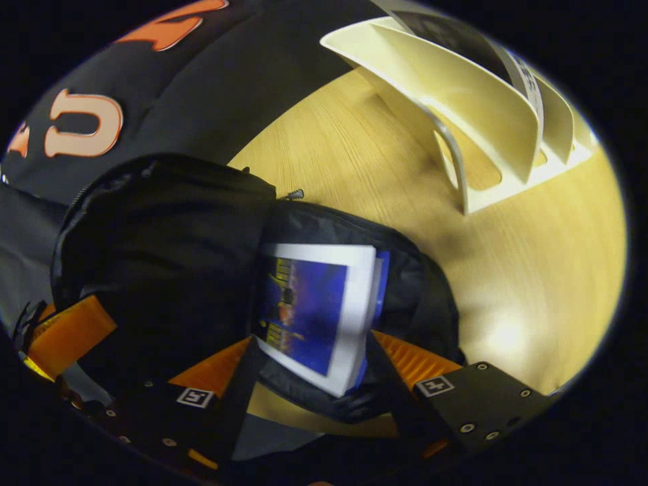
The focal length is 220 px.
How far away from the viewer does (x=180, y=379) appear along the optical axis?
6.7cm

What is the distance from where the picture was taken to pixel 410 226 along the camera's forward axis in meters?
0.237

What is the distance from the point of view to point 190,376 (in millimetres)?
72

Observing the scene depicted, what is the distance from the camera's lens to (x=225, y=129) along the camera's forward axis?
459mm

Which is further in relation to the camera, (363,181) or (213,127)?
(213,127)

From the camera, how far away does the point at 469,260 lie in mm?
187

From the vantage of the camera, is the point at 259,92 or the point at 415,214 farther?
the point at 259,92

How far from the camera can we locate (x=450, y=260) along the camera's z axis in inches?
7.89

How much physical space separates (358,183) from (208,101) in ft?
1.353

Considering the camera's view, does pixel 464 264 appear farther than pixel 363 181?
No

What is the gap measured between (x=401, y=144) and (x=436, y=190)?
0.096 meters

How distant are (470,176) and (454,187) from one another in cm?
2.6

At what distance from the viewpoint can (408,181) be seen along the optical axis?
24.8 centimetres

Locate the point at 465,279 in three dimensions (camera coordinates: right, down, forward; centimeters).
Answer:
(14.7, 4.1, 18.6)

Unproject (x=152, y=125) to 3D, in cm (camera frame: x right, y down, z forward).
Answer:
(-40.1, -33.5, 32.3)

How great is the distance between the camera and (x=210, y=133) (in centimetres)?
44.8

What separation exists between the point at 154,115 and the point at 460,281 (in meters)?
0.661
